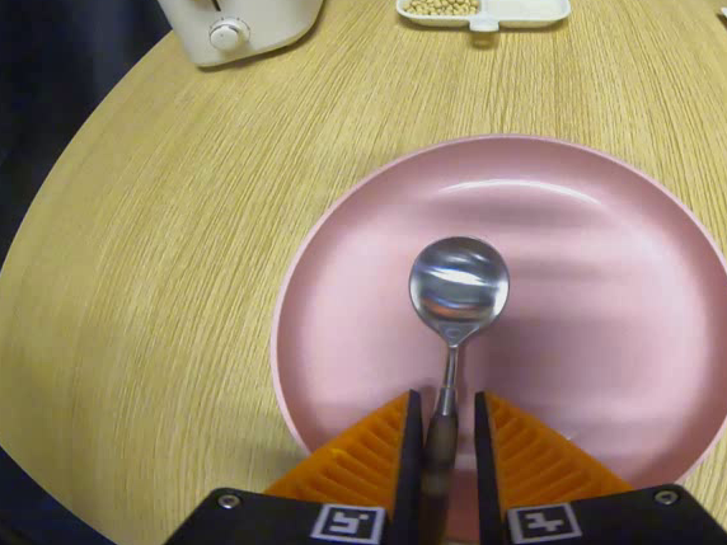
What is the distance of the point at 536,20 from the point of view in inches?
9.88

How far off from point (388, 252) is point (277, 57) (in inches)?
9.88

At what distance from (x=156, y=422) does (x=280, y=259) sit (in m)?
0.129

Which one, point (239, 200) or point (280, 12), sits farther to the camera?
point (280, 12)

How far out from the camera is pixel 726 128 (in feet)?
0.620

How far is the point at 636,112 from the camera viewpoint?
213 millimetres

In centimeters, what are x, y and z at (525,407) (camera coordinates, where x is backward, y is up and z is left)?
(-15.9, -6.7, -6.5)

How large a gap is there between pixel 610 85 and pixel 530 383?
0.783ft

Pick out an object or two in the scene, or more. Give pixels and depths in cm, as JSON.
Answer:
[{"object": "spoon", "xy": [456, 297], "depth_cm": 17.7}, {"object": "pink plate", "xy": [617, 315], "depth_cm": 16.4}]

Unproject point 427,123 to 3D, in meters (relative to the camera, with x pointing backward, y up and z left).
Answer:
(-0.245, 0.107, -0.038)

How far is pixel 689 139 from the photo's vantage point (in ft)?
0.637

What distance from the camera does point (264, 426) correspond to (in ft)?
0.610

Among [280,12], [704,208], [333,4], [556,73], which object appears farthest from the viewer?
[333,4]

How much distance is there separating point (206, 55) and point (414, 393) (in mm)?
344

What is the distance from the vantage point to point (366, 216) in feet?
0.648

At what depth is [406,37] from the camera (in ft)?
0.967

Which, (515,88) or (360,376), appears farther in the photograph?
(515,88)

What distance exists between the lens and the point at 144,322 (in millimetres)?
226
